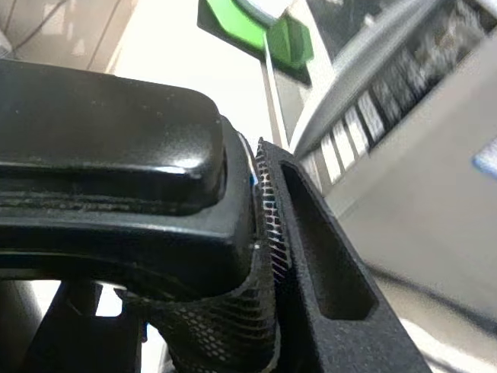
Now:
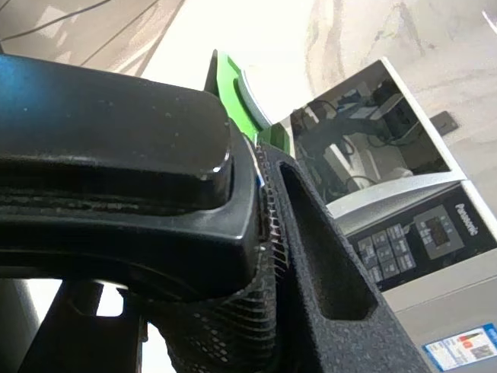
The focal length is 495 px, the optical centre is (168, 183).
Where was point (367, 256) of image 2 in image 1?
[383, 97]
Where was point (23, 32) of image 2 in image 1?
[28, 36]
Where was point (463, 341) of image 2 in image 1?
out of view
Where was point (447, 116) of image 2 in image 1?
out of view
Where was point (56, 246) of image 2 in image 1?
on the gripper
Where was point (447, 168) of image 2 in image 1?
out of view
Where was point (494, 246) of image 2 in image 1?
out of view
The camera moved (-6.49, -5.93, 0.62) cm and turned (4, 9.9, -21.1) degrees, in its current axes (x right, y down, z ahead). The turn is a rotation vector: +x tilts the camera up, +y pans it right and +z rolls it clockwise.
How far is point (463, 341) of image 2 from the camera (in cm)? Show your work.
Match in image 1: out of view, so can't triangulate
Estimated depth ≈ 45.8 cm
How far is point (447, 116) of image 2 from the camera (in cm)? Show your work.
Match in image 1: out of view, so can't triangulate
Estimated depth ≈ 115.7 cm
